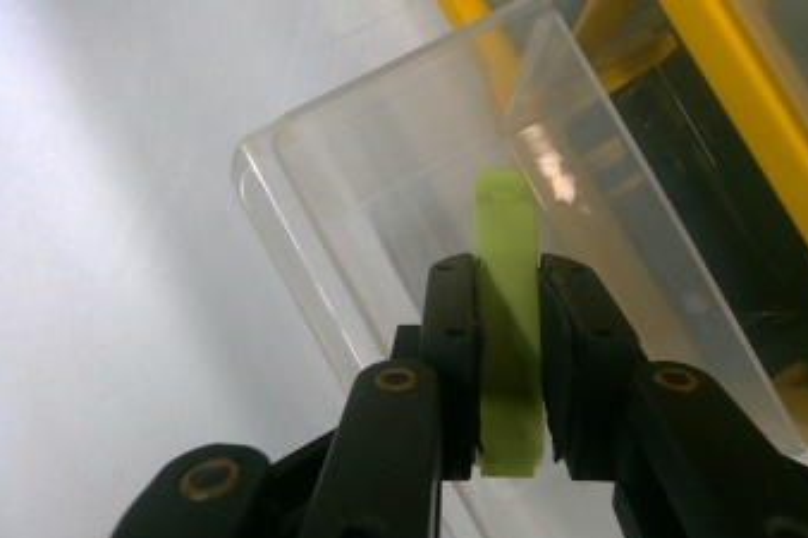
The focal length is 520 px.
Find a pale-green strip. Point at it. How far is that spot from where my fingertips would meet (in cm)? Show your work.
Where the fingertips would meet: at (506, 317), depth ≈ 11.2 cm
Pale-green strip: at (505, 211), depth ≈ 9.9 cm
Ahead = object depth - fingertip depth = 9.9 - 11.2 = -1.3 cm
Right of the fingertips ≈ -0.1 cm
Down from the fingertips ≈ -2.1 cm
Total distance = √(ahead² + right² + down²) = √((-1.3)² + (-0.1)² + (-2.1)²) = 2.5 cm
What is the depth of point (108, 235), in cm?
19.6
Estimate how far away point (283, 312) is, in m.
0.201
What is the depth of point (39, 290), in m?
0.192
